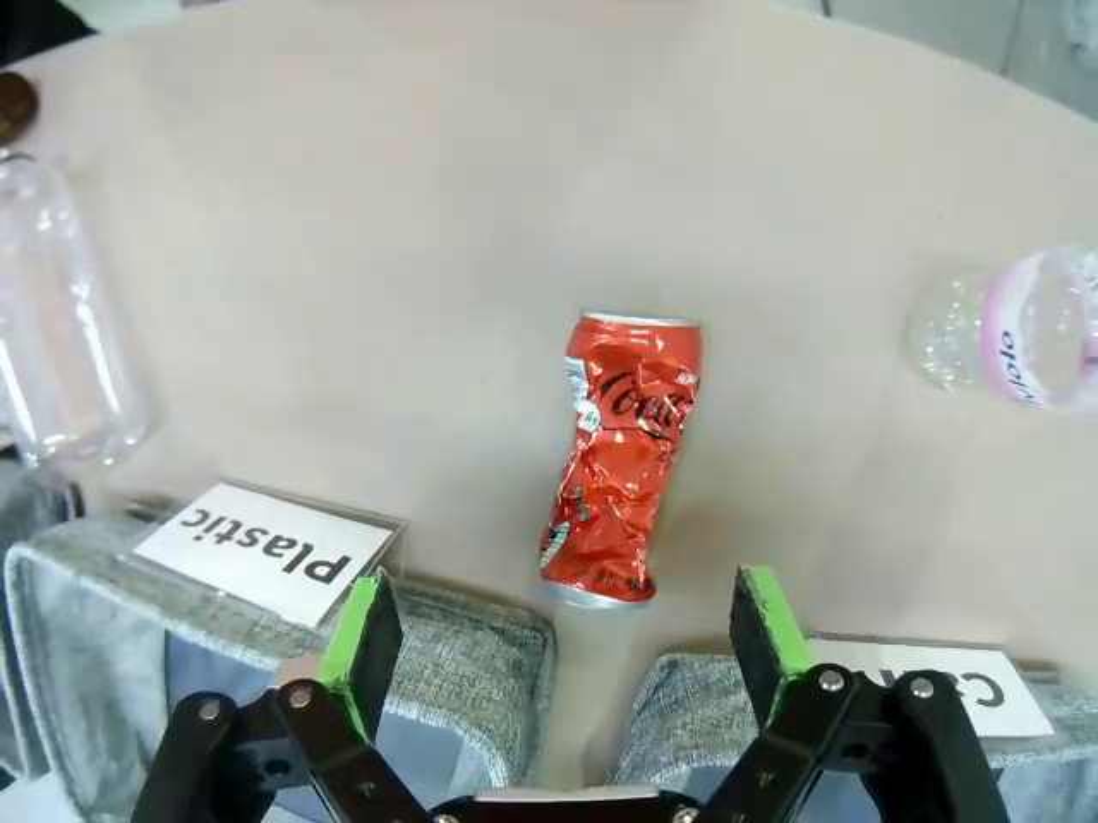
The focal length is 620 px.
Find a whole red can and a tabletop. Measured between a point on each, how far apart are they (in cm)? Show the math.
Whole red can: pixel (621, 460), depth ≈ 25.2 cm
Tabletop: pixel (343, 259), depth ≈ 29.8 cm
Gap in the image plane ≈ 16.7 cm
Depth gap = 29.8 − 25.2 = 4.6 cm
Total distance = √(gap in the image plane² + depth gap²) = √(16.7² + 4.6²) = 17.3 cm
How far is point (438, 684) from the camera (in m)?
0.214
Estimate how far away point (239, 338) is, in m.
0.310
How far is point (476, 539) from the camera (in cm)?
29.8
